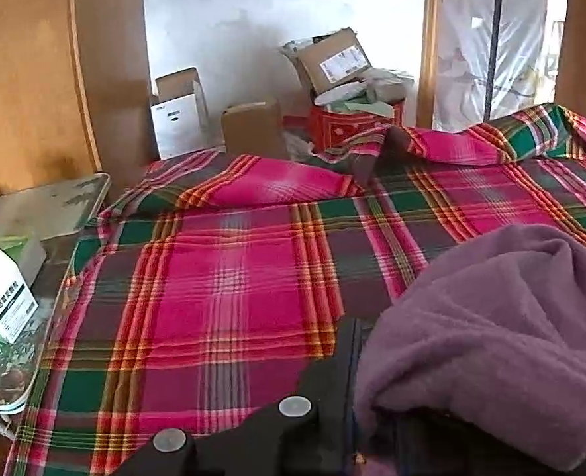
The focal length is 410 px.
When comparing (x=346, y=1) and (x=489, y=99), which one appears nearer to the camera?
(x=346, y=1)

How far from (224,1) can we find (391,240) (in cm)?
115.3

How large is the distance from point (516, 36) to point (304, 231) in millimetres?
1748

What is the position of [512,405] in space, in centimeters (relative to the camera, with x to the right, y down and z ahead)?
(3.8, 3.1, 6.0)

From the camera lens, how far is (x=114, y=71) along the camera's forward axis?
932 millimetres

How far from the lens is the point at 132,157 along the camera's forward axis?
1.083 metres

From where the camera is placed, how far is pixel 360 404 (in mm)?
81

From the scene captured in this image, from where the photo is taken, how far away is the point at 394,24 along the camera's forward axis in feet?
3.993

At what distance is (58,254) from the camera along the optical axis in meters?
0.597

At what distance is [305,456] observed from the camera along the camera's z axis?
0.232 feet

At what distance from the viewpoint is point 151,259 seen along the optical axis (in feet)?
1.160

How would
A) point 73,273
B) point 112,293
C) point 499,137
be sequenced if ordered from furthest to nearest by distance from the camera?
point 499,137, point 73,273, point 112,293

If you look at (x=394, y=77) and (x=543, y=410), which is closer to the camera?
(x=543, y=410)

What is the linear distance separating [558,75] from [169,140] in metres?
1.764

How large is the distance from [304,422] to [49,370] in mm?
266

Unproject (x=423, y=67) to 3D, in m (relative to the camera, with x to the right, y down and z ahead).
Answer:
(0.447, -0.611, 1.302)

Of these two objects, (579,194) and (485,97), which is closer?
(579,194)

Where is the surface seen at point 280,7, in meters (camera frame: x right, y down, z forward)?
(-0.071, -0.743, 1.176)

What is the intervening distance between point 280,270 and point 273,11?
1.142 m

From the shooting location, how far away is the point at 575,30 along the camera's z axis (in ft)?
4.364

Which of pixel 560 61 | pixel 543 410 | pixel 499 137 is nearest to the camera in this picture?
pixel 543 410

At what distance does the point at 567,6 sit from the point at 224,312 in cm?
203.0

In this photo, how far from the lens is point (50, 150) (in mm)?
797
